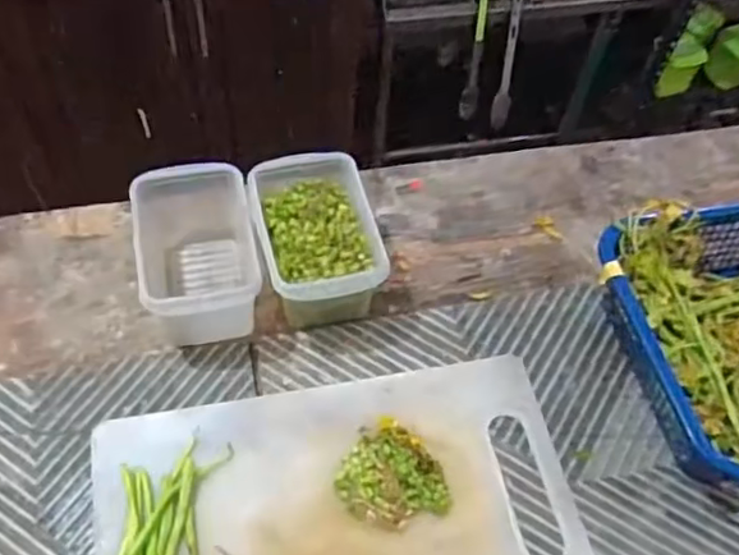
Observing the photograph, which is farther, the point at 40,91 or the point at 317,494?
the point at 40,91

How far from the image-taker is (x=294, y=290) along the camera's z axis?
640 mm

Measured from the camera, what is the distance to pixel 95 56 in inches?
54.36

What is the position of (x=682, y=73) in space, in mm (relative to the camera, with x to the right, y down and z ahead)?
(647, -420, 1579)

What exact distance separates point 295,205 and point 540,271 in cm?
26.0

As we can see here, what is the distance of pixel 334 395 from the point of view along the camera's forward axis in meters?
0.665

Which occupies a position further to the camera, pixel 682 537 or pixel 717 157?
pixel 717 157

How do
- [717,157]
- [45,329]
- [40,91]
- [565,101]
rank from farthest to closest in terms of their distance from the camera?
[565,101] > [40,91] > [717,157] > [45,329]

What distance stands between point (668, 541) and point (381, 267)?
13.26 inches

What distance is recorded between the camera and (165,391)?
667mm

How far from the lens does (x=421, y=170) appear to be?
2.795 ft

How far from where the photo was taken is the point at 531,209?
81.9 centimetres

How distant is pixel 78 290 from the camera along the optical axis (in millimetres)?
732

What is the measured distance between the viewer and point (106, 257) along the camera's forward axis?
2.474 ft

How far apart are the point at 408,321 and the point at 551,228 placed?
20.0 centimetres

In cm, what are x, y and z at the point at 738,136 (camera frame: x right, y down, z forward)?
(44.1, -16.7, 91.0)

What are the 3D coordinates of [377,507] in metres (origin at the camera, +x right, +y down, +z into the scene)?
(0.006, 0.193, 0.605)

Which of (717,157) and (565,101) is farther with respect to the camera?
(565,101)

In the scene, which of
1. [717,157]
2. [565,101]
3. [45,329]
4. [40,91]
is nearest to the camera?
[45,329]

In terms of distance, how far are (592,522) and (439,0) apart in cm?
107.2

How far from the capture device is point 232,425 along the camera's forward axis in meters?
0.640

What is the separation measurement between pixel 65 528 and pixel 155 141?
1.037 m

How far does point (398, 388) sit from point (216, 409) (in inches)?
6.53
